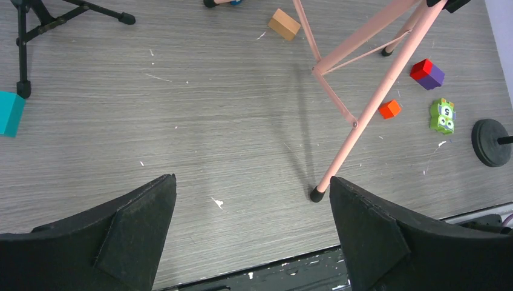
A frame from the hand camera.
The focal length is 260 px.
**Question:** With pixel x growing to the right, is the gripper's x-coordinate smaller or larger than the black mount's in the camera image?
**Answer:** larger

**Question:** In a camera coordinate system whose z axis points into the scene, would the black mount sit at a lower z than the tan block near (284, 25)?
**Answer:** yes

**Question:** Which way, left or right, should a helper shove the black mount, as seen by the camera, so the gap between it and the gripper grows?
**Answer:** left

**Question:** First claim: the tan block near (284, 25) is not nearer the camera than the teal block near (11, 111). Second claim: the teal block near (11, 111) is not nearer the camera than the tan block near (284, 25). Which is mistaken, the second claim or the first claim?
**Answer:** the second claim

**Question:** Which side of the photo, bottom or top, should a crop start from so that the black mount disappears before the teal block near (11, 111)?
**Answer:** top

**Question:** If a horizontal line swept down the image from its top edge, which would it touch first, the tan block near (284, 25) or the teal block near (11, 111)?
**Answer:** the tan block

